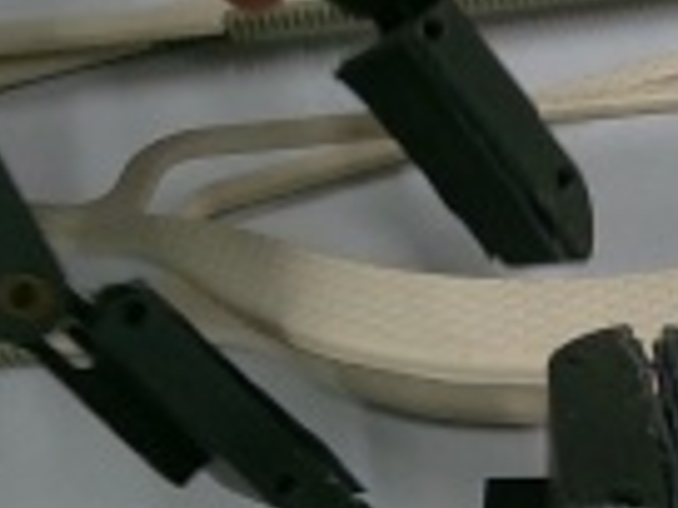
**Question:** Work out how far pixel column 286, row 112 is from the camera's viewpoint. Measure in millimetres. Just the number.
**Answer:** 226

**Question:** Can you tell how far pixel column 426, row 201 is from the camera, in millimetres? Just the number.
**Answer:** 203

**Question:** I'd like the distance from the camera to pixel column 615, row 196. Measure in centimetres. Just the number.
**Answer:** 19.1

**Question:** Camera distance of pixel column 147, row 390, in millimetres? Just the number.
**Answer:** 132

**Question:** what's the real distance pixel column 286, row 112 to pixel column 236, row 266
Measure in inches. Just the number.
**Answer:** 2.9

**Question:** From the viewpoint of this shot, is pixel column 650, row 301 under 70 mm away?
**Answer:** No

